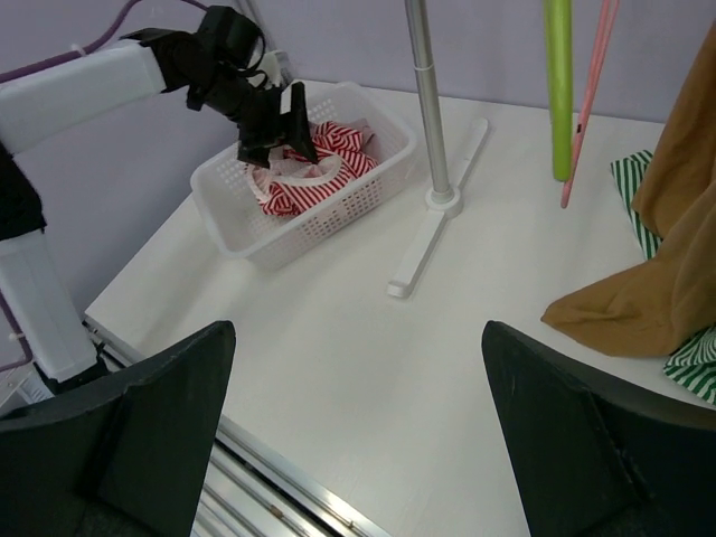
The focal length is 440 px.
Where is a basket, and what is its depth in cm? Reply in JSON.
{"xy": [270, 241], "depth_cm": 63.2}
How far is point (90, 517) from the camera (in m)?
0.072
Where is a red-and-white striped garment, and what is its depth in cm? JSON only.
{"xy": [286, 198], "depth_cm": 68.4}
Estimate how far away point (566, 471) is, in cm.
9.0
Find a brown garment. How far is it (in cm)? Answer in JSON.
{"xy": [644, 310], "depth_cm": 50.2}
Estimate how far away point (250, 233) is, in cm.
79.7
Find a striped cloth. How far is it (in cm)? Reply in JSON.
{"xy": [689, 366], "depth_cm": 44.4}
